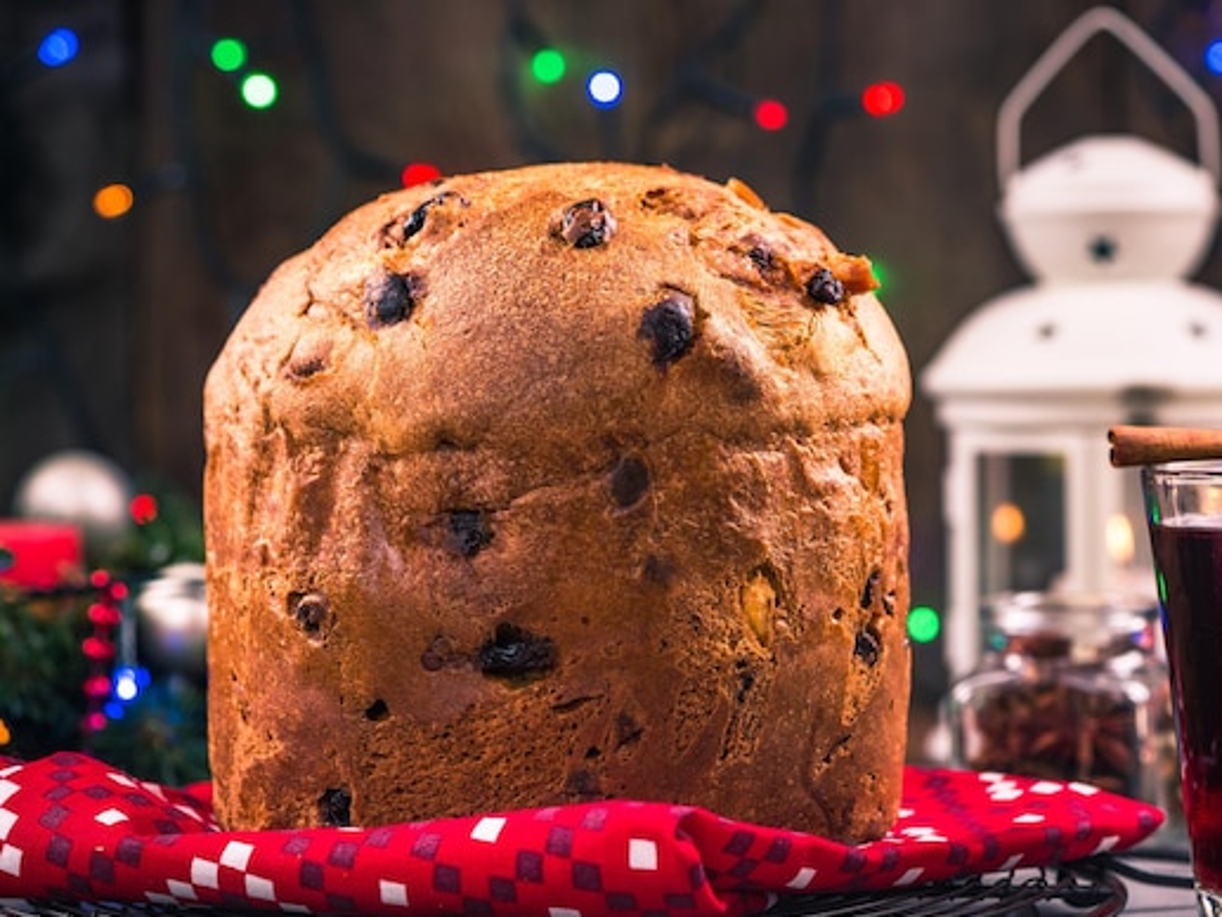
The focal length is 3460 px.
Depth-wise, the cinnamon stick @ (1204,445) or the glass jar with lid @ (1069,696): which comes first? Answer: The cinnamon stick
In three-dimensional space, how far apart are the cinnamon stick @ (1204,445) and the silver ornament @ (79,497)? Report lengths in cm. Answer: 72.3 cm
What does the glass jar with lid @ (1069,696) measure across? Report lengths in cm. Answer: 6.7 cm
